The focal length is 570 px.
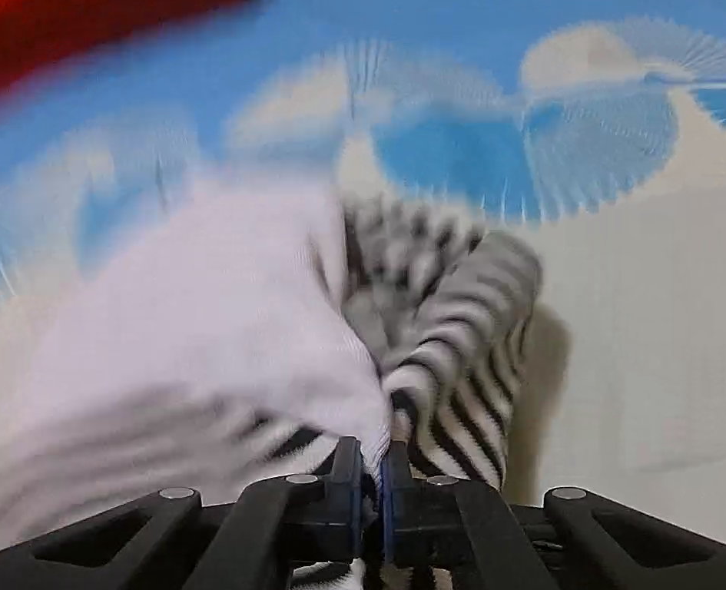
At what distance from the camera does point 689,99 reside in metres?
0.43

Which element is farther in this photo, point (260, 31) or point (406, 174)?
point (260, 31)

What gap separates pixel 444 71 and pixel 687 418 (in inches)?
16.16

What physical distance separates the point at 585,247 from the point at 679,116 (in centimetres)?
19.1

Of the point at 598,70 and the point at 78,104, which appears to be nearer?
the point at 598,70

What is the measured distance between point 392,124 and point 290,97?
0.454ft

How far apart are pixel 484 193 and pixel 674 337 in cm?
17.2

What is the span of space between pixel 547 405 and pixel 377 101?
349 mm

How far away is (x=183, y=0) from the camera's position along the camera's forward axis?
826 millimetres

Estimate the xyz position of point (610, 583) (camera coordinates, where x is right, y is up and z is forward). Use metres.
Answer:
(0.031, -0.036, 0.062)

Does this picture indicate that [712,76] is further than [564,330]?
Yes

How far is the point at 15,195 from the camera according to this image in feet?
1.94

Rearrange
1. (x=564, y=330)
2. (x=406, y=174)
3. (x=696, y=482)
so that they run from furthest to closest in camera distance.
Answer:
(x=406, y=174) → (x=564, y=330) → (x=696, y=482)

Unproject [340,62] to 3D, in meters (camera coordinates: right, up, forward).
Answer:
(-0.025, 0.256, 0.600)

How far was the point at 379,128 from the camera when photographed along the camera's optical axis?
48.7 cm

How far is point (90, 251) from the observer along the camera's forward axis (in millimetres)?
472

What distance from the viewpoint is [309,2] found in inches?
30.42

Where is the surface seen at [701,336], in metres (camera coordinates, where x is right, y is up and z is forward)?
(0.189, -0.022, 0.283)

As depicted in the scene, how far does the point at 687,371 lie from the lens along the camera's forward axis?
0.27 metres

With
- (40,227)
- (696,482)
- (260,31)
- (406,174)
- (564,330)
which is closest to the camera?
(696,482)

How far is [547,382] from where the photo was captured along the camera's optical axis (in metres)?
0.29

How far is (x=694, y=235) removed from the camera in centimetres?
33.1

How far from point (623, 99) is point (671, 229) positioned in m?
0.17
